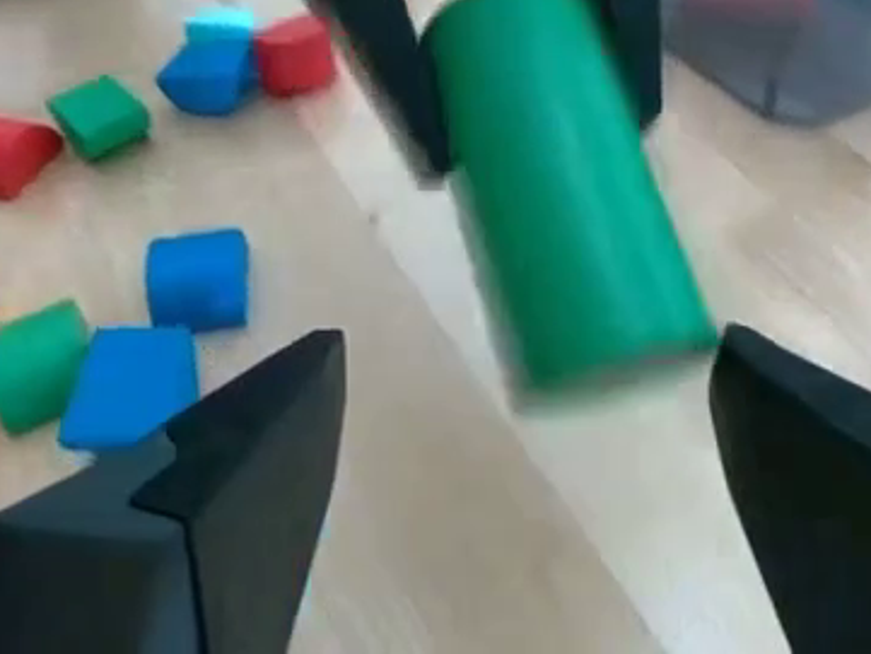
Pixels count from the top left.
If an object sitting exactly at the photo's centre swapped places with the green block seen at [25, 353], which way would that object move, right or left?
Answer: Left
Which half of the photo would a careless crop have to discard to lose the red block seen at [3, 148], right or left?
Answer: Left
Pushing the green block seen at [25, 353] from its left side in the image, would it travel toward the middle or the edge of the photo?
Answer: The middle
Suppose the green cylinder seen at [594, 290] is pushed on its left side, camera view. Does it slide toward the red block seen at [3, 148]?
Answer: No
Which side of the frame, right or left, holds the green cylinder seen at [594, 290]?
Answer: Right
